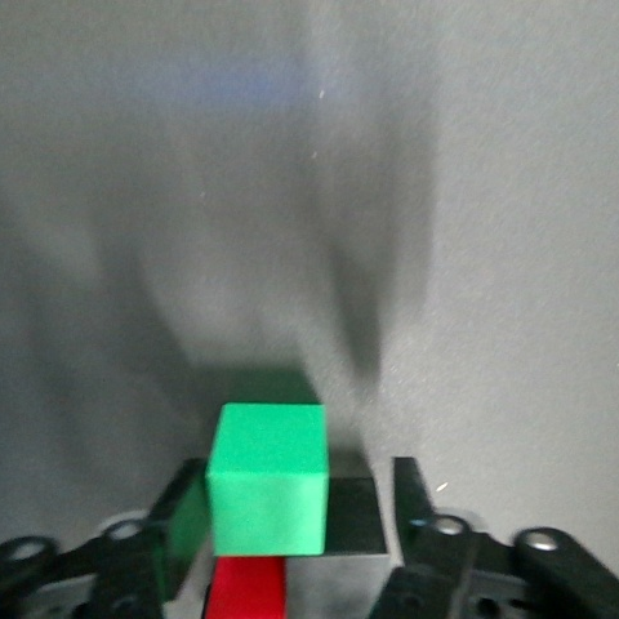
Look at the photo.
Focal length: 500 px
<question>For the TCP to reach the red cube at (x=249, y=589), what translation is needed in the TCP frame, in inches? A rough figure will do. Say it as you would aloud.</question>
<answer>Left one inch, then down one inch, then back one inch.</answer>
<question>With depth held fixed, what translation aligns the gripper with the green cube at (x=268, y=477), in inches? A rough figure will do. Say it as you would aloud.</question>
<answer>Left zero inches, then up one inch.</answer>
<question>Where's the black cube at (x=347, y=516) relative to the claw, left or right?</question>
<answer>Right.</answer>
